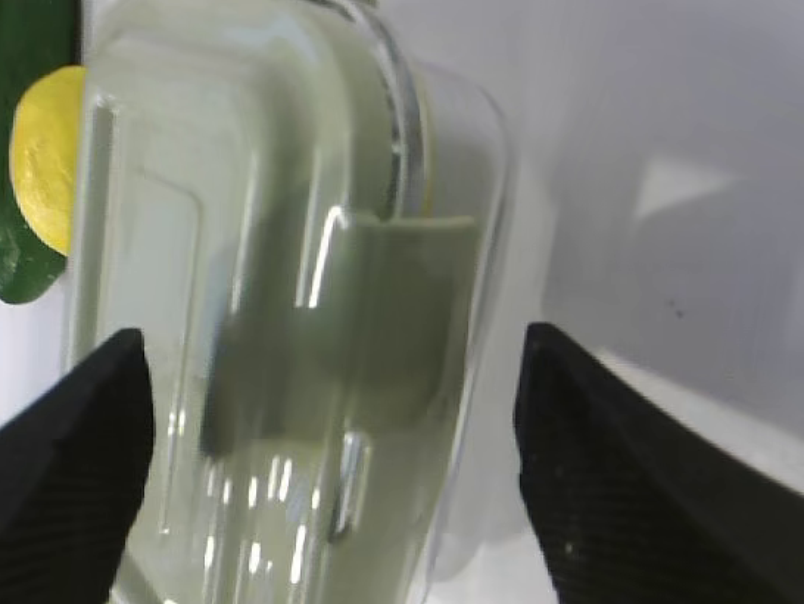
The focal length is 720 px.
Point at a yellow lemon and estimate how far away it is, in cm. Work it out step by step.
Position in the image: (43, 148)
Edge pixels: (36, 234), (50, 74)
Size in pixels = sqrt((50 - 36)^2 + (234 - 74)^2) = 161 px
Actual size ≈ 5.5 cm
Depth = focal length * actual size / size in pixels = 720 * 5.5 / 161 = 24.6 cm
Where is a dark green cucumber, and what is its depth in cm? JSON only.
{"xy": [27, 33], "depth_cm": 30.2}
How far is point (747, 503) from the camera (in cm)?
7.1
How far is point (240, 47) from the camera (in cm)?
11.4
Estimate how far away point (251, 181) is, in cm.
11.0
